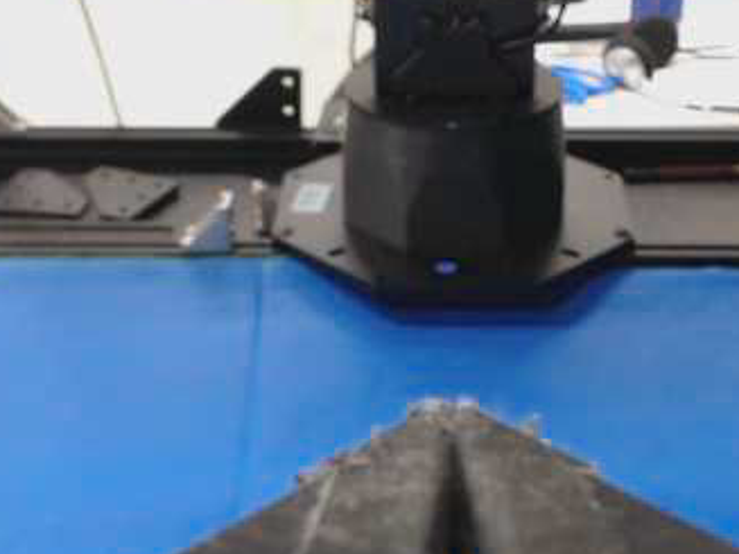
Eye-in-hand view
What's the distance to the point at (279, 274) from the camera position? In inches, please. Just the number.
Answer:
31.4
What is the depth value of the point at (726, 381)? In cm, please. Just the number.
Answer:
69.8
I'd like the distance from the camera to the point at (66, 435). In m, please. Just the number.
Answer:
0.670
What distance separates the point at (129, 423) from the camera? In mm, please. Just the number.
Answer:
678
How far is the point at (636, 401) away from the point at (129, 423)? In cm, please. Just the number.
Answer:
23.5
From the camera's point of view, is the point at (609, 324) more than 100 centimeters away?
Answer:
No
